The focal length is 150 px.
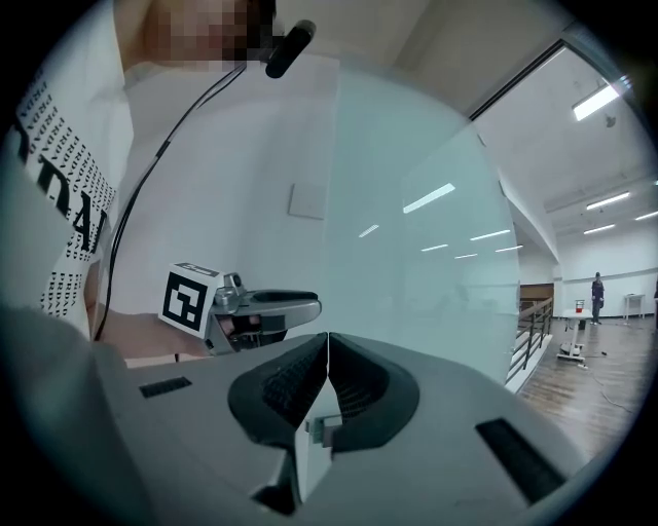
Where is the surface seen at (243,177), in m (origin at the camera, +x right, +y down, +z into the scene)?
(-0.211, -0.203, 0.323)

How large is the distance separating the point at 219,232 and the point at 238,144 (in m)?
0.249

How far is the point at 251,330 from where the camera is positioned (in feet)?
0.535

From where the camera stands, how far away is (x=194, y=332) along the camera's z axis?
126mm

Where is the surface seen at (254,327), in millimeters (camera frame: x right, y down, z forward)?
(-88, 78, 163)

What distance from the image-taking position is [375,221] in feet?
1.251

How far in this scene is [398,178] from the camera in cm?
40.0

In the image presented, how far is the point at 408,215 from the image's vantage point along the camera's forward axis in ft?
1.308

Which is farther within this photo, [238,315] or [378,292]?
[378,292]

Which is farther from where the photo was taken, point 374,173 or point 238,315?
point 374,173

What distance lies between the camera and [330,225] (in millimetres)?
360

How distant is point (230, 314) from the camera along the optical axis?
0.147 meters

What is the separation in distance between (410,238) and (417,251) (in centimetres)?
4.1

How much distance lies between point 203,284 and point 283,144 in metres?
0.393

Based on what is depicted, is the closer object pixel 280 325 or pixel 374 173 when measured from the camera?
pixel 280 325

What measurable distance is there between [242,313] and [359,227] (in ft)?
1.018

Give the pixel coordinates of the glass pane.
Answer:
(431,236)

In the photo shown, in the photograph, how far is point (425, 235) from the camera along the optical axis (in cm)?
40.5
